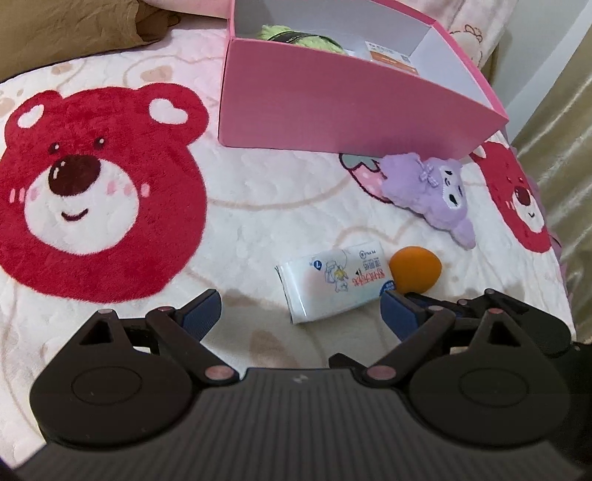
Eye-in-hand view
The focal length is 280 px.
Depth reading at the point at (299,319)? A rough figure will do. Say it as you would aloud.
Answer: sixteen centimetres
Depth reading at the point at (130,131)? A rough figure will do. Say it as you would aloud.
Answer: nineteen centimetres
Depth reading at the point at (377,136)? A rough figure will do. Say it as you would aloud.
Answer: twenty-four centimetres
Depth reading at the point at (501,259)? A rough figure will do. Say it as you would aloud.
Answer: twenty-seven centimetres
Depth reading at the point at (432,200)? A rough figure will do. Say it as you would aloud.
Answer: twenty-three centimetres
